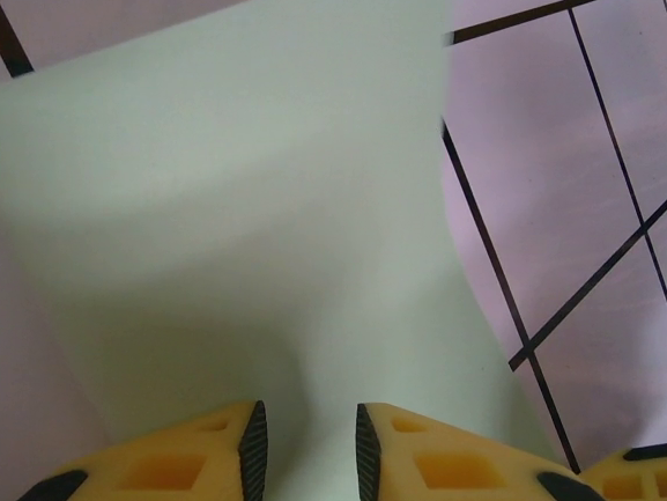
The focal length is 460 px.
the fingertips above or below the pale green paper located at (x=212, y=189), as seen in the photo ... below
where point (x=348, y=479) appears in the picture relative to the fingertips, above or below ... below
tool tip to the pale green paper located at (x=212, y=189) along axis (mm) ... 23
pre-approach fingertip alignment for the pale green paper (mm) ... left 21, up 42
